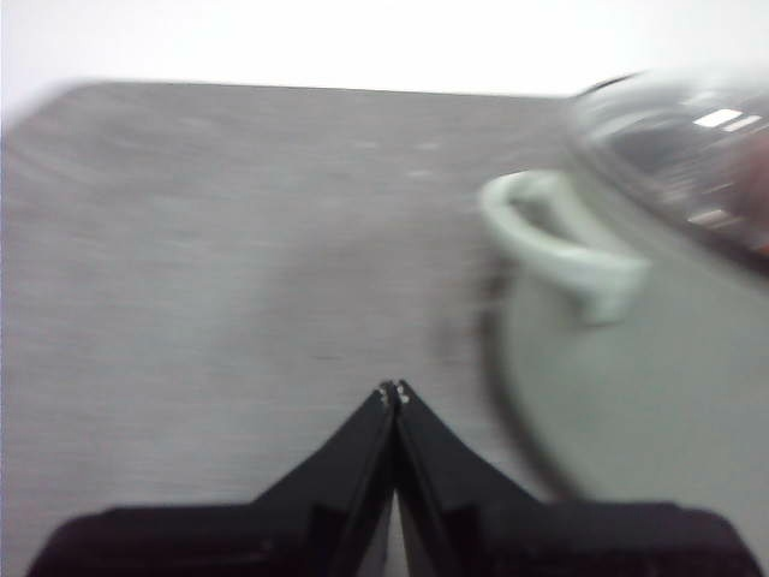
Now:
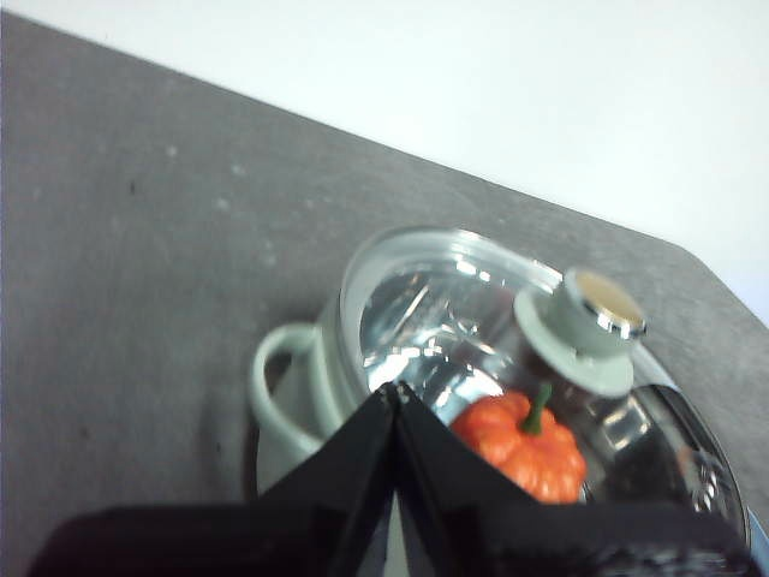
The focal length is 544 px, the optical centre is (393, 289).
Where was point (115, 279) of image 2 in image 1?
[337, 243]
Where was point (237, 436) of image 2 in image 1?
[484, 358]
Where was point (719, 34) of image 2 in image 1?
out of view
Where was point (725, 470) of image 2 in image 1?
out of view
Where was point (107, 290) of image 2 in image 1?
[332, 252]
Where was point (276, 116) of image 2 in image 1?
[453, 99]
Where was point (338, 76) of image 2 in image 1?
[505, 40]
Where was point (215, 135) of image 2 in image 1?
[400, 125]
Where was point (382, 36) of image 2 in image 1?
out of view
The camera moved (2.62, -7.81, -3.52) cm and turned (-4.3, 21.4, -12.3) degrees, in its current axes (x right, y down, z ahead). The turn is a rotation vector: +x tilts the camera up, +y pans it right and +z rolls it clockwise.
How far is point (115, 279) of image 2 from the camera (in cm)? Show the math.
In image 1: (337, 243)
Lens distortion: small
Corrected for the turn = (337, 243) rotated by (4.3, -21.4, 12.3) degrees = (130, 158)
Disparity in y = 158 - 279 = -121 px
Pixels from centre = 158 - 289 = -131 px
Depth = (focal length × move down - pixels from centre × move ahead) / disparity = (544 × (-7.81) - (-131) × (-3.52)) / (-121) = (-4248.64 - 461.12) / (-121) = -4709.76 / (-121) = 38.9 cm
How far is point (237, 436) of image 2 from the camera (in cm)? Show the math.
In image 1: (484, 358)
Lens distortion: small
Corrected for the turn = (484, 358) rotated by (4.3, -21.4, 12.3) degrees = (267, 313)
Disparity in y = 313 - 436 = -123 px
Pixels from centre = 313 - 289 = 24 px
Depth = (focal length × move down - pixels from centre × move ahead) / disparity = (544 × (-7.81) - 24 × (-3.52)) / (-123) = (-4248.64 - (-84.48)) / (-123) = -4164.16 / (-123) = 33.9 cm
